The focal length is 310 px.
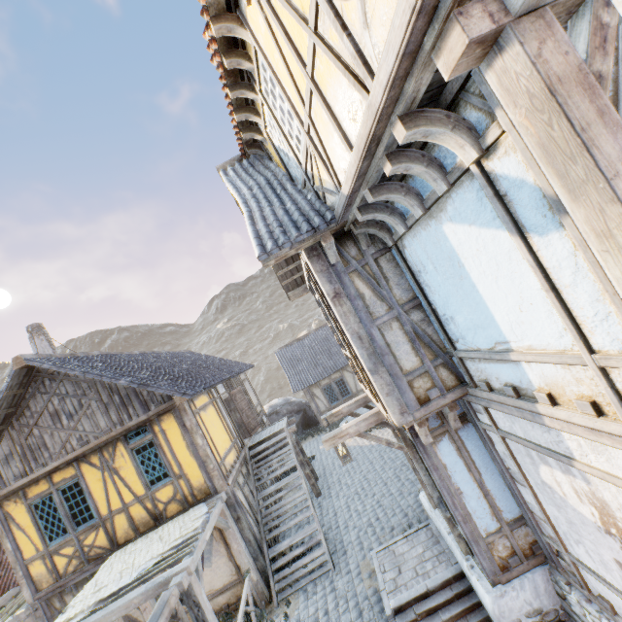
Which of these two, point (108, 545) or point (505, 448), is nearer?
point (505, 448)

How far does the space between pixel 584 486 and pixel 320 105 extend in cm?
471

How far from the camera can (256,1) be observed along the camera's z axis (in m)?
3.28

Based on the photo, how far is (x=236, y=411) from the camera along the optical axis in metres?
14.1

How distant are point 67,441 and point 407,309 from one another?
391 inches

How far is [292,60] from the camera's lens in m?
3.25

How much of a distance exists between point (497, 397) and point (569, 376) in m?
1.24

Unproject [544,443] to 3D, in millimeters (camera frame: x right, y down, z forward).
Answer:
(2589, 1470, 3445)

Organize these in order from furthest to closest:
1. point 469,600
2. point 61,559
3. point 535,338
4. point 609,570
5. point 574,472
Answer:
1. point 61,559
2. point 469,600
3. point 609,570
4. point 574,472
5. point 535,338

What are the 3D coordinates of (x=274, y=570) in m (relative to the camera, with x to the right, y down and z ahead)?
(-1.03, 7.29, 8.76)

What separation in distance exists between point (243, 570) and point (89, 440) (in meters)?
5.57

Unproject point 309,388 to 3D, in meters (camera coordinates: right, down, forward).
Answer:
(-0.10, 5.09, 20.50)

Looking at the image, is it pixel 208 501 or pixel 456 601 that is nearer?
pixel 456 601

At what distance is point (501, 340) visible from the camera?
3.26m

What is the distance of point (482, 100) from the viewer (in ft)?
7.11

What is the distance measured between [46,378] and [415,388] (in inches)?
397

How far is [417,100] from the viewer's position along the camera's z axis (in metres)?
2.23

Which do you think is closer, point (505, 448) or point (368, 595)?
point (505, 448)

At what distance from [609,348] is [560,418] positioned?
42.9 inches

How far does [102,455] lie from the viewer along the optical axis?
8930mm

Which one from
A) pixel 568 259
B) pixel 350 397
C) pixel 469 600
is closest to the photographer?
pixel 568 259

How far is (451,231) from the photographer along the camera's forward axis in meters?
3.16

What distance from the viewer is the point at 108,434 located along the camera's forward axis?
28.7 ft
